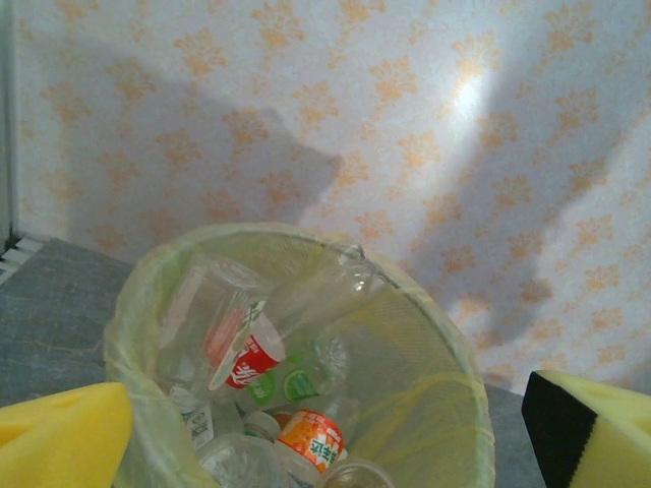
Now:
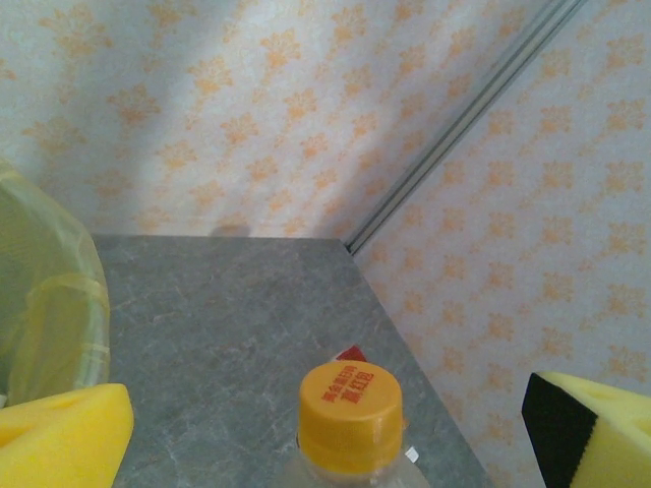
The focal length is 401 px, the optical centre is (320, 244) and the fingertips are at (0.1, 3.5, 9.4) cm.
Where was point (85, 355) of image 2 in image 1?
[480, 436]
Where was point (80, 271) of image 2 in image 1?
[469, 374]
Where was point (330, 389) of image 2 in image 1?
out of view
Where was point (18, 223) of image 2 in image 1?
[424, 331]
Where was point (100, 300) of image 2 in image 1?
[484, 399]
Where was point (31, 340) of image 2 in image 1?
[397, 414]
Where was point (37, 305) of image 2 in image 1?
[418, 390]
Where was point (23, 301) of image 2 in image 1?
[402, 385]
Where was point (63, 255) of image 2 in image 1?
[456, 360]
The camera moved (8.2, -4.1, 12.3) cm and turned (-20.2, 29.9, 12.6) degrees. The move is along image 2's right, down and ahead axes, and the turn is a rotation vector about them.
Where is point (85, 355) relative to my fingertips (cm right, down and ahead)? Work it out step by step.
In image 1: (480, 436)
Lens distortion: small
Corrected for the turn = (480, 436) rotated by (20.2, -29.9, -12.6) degrees = (276, 261)
Disparity in x = 276 - 85 = 191 px
Pixels from centre = 276 - 320 = -44 px
Depth = (focal length * move right - pixels from centre * move ahead) / disparity = (401 * 8.2 - (-44) * 12.3) / 191 = (3288.2 - (-541.2)) / 191 = 3829.4 / 191 = 20.0 cm
Right of the camera = (x - centre x) * depth / focal length = (85 - 320) * 20.0 / 401 = -11.7 cm
Down from the camera = (y - centre y) * depth / focal length = (355 - 244) * 20.0 / 401 = 5.5 cm
From the fingertips = (right, down, depth) - fingertips = (-11.7, 5.5, 20.0) - (0.1, 3.5, 9.4) = (-11.8, 2.0, 10.6) cm
If I closed now, would that point be between the fingertips? no
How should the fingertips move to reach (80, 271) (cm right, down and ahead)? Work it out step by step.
In image 1: (469, 374)
Lens distortion: small
Corrected for the turn = (469, 374) rotated by (20.2, -29.9, -12.6) degrees = (258, 214)
Disparity in x = 258 - 80 = 178 px
Pixels from centre = 258 - 320 = -62 px
Depth = (focal length * move right - pixels from centre * move ahead) / disparity = (401 * 8.2 - (-62) * 12.3) / 178 = (3288.2 - (-762.6)) / 178 = 4050.8 / 178 = 22.8 cm
Right of the camera ≈ -13.8 cm
Down from the camera ≈ 1.6 cm
From the fingertips = (right, down, depth) - fingertips = (-13.8, 1.6, 22.8) - (0.1, 3.5, 9.4) = (-13.9, -1.9, 13.4) cm
If I closed now, would that point be between the fingertips? no
